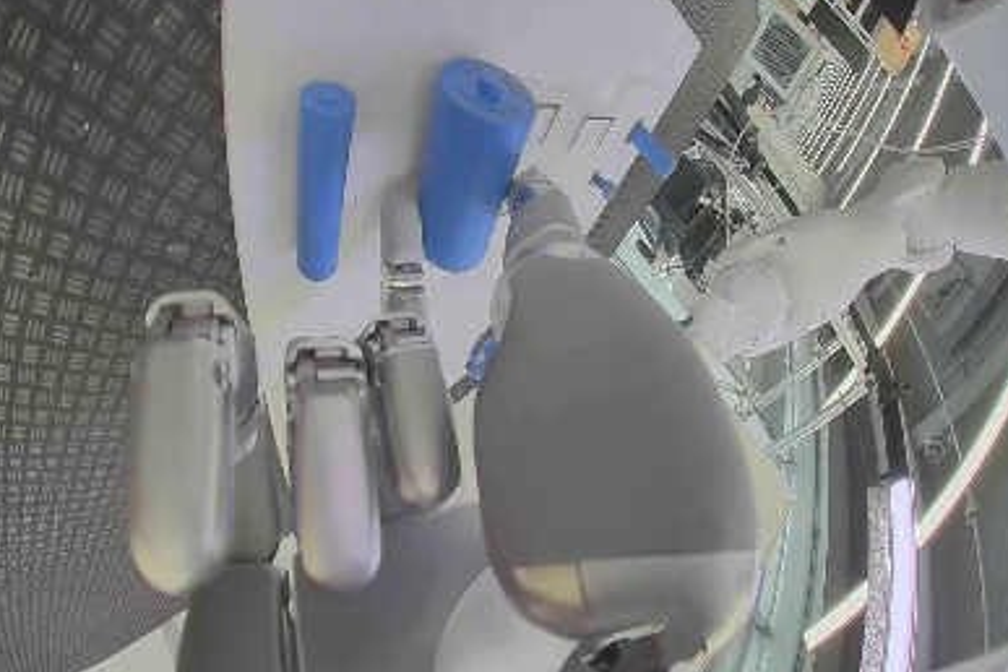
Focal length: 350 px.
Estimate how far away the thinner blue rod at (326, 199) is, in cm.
8.8
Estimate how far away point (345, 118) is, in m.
0.077
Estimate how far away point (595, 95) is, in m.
0.188
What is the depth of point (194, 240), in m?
0.083
